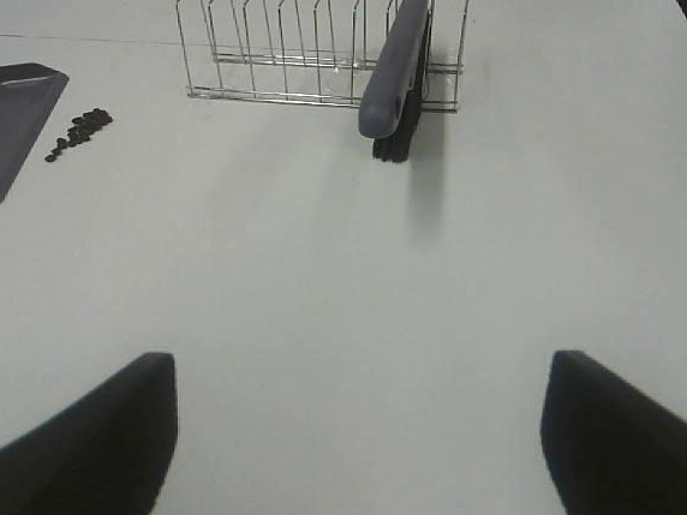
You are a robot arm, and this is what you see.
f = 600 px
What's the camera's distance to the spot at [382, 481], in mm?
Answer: Maybe 368 mm.
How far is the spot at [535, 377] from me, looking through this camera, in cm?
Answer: About 41.2 cm from the camera.
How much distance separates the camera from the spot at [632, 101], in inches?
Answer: I'd estimate 24.9 in.
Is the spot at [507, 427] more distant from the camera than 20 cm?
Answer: yes
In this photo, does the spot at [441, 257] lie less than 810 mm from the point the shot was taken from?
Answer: yes
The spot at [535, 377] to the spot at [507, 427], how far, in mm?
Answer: It comes to 44 mm.
